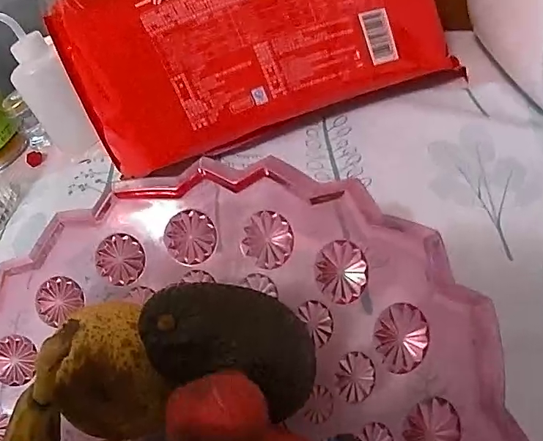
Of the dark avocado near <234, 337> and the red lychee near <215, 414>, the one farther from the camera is the dark avocado.
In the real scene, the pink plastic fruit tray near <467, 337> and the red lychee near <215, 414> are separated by 9.4 cm, point to point.
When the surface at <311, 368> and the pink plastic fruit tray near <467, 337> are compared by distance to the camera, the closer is the pink plastic fruit tray near <467, 337>.
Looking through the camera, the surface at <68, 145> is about 41.0 cm away.
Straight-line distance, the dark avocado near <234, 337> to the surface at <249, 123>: 19.5 cm.
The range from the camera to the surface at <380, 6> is 30.1 cm.
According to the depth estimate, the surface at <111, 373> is 17.3 cm from the camera.
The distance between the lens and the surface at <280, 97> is 31.4 cm.
